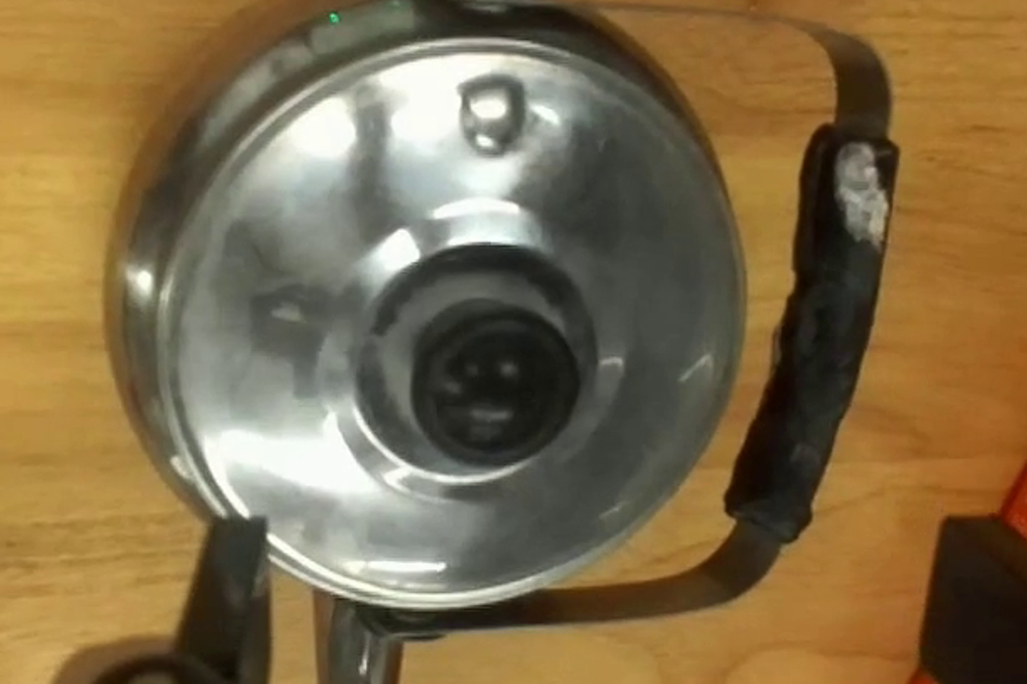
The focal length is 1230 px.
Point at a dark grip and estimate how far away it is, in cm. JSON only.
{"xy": [849, 163], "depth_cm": 20.6}
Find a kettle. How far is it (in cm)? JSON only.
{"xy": [424, 273], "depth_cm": 19.0}
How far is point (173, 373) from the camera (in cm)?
19.6
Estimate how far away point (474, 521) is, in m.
0.213
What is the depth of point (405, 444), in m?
0.200
